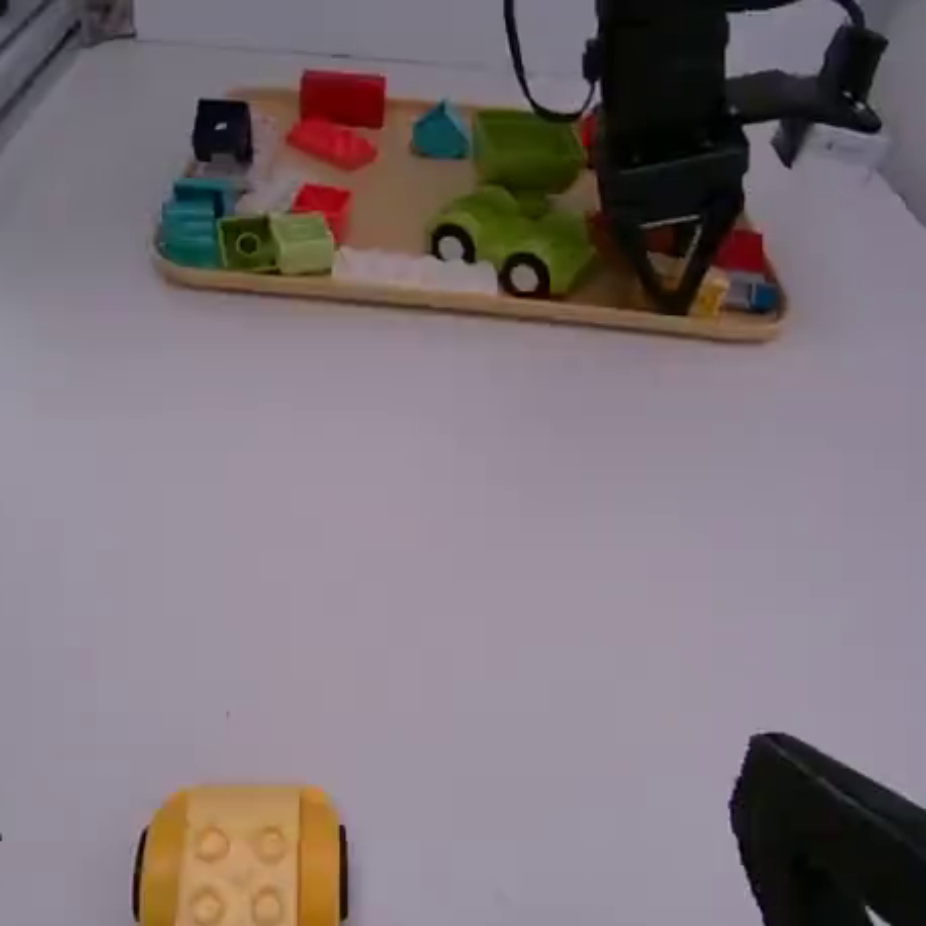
### Which way across the photo must the green block at (x=304, y=241) be dragged so that it reaches the green vehicle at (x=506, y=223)? Answer right or left.
Right.

### Which side of the image would the green vehicle move toward on its way to the pale yellow block at (x=241, y=829), the left or the right?
Left.

### If the pale yellow block at (x=241, y=829) is the reference, is the green vehicle farther from the camera or closer?
Farther.

### Does the pale yellow block at (x=241, y=829) need to move down or up in the image so that it reaches the green vehicle?
Up.

### Is the green block at (x=304, y=241) narrow enough for the fingers, given they open to 7 centimeters? Return a boolean.
True

